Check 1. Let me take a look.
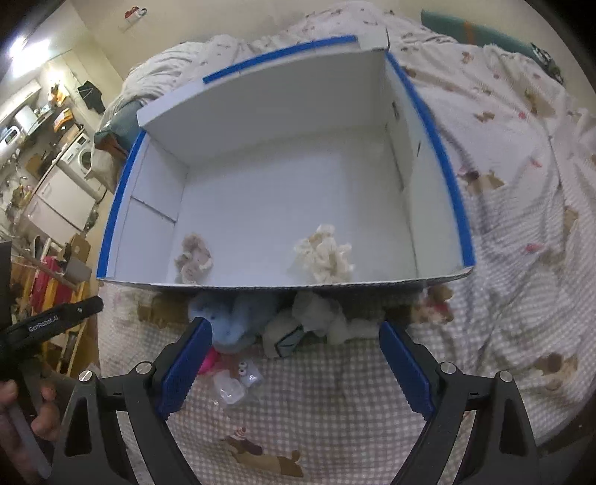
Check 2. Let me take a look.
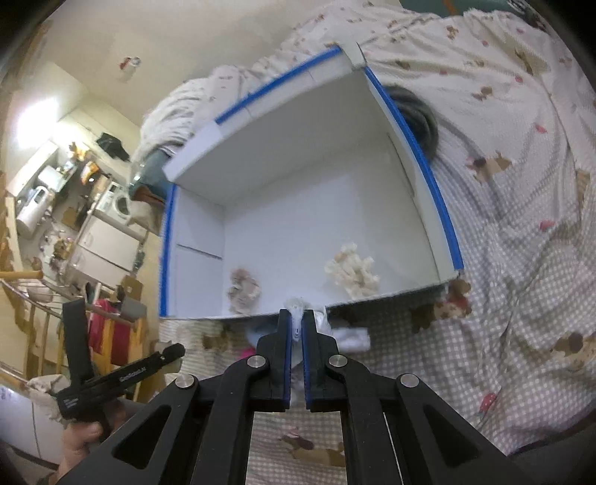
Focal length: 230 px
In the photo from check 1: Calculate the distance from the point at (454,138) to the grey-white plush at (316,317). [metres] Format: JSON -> {"result_m": 0.325}
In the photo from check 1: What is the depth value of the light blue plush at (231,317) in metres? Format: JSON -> {"result_m": 0.166}
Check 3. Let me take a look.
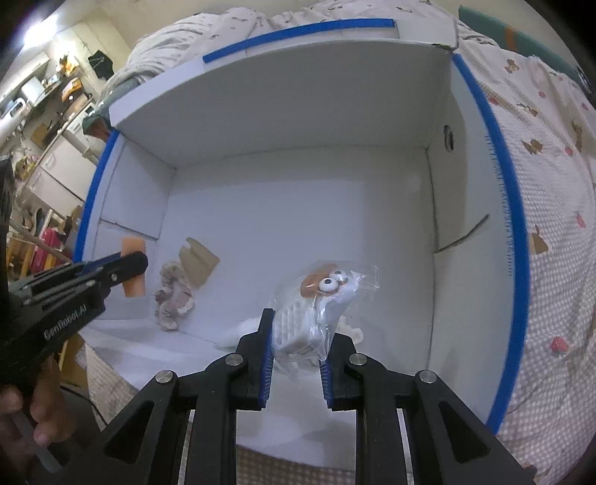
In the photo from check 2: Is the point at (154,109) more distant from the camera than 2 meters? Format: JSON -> {"result": false}
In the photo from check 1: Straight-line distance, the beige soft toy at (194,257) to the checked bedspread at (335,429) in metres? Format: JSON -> {"result_m": 0.252}
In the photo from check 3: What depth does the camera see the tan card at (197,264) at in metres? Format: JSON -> {"result_m": 0.221}
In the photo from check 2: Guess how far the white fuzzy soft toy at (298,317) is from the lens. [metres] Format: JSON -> {"result_m": 0.116}
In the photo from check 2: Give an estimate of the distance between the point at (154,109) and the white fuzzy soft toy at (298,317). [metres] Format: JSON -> {"result_m": 1.351}
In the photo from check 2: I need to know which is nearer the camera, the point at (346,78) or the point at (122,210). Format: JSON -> {"result": "point at (346,78)"}
